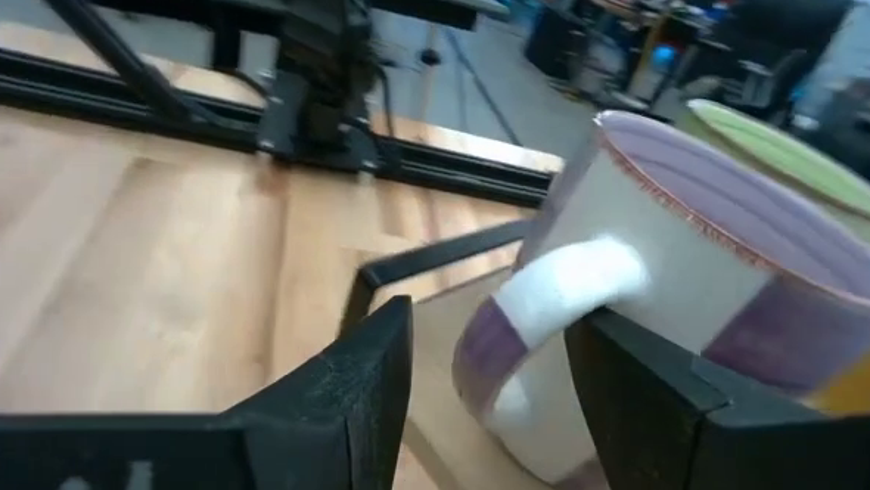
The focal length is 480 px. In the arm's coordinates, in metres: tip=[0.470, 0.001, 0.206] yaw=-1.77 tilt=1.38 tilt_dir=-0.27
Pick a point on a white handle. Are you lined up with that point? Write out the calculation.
White handle: pixel (572, 281)
Where the gripper would land if it went straight down: below the image
Gap right in the image ≈ 0.008 m
Gap up in the image ≈ -0.008 m (as if seen from straight overhead; perspective puts the point's pixel above the landing spot)
Image right, in the arm's axes = (cos(yaw), sin(yaw)) = (cos(-1.77), sin(-1.77)) = (-0.198, -0.980)
Image up, in the arm's axes = (-sin(yaw), cos(yaw)) = (0.980, -0.198)
Move = gap right * image right + gap up * image up = 0.008 * (-0.198, -0.980) + (-0.008) * (0.980, -0.198) = (-0.009, -0.006) m
Target = tip + move = (0.470, 0.001) + (-0.009, -0.006) = (0.461, -0.005) m
Length of the move = sqrt((-0.009)^2 + (-0.006)^2) = 0.011 m
Lined up (within 0.02 m)? 0.011 < 0.02, so yes
